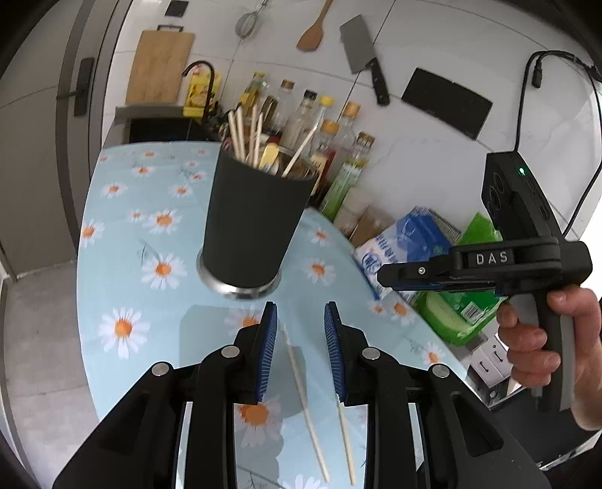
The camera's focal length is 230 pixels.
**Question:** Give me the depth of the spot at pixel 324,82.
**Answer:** approximately 49.3 centimetres

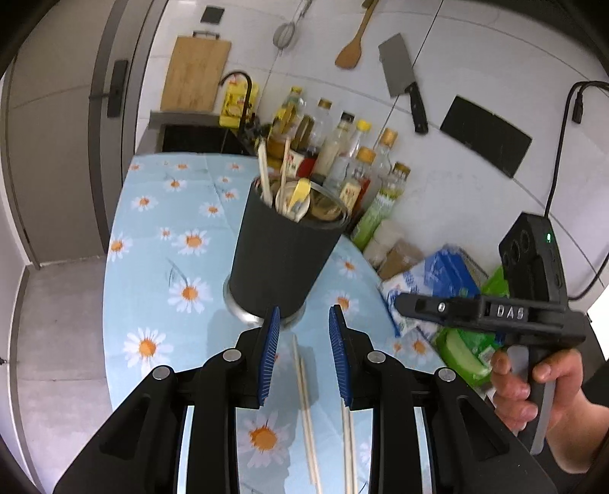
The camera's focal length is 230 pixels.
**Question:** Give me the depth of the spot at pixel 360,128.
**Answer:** approximately 45.5 centimetres

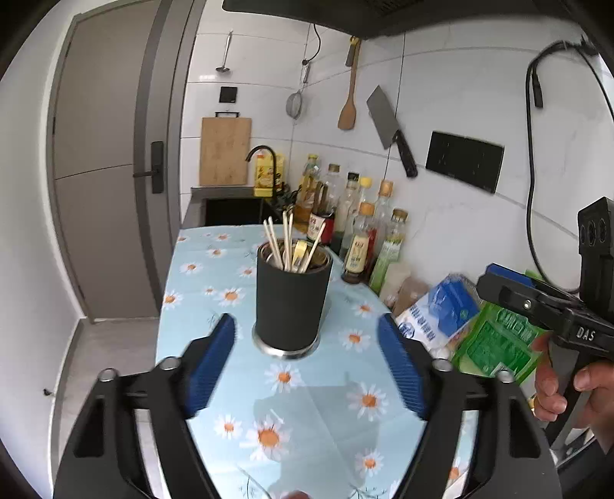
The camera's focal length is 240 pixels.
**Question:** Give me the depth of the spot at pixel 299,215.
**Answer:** approximately 82.7 centimetres

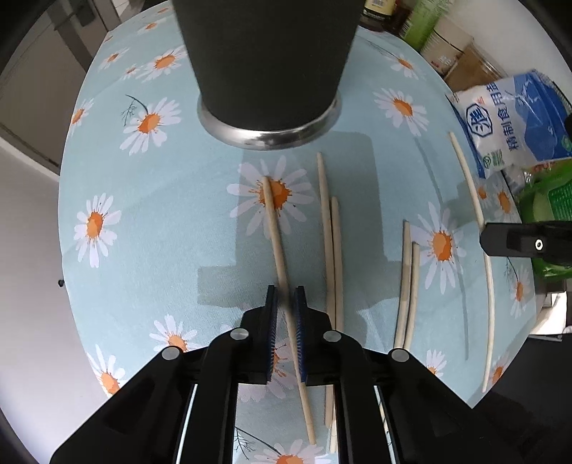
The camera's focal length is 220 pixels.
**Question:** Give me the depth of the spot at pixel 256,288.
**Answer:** approximately 12.8 centimetres

